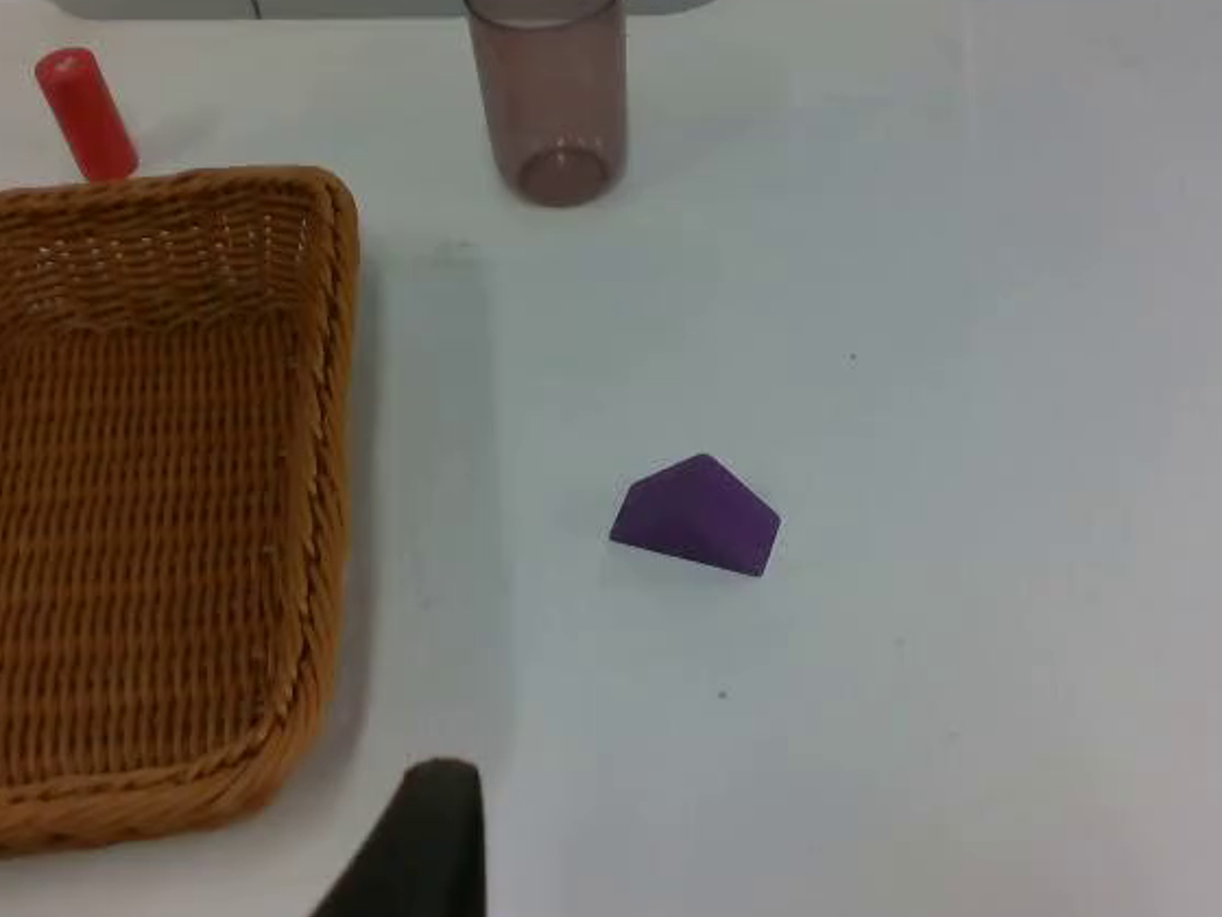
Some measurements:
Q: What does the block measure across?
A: 39 mm
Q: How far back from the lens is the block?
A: 461 mm
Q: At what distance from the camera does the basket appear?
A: 448 mm
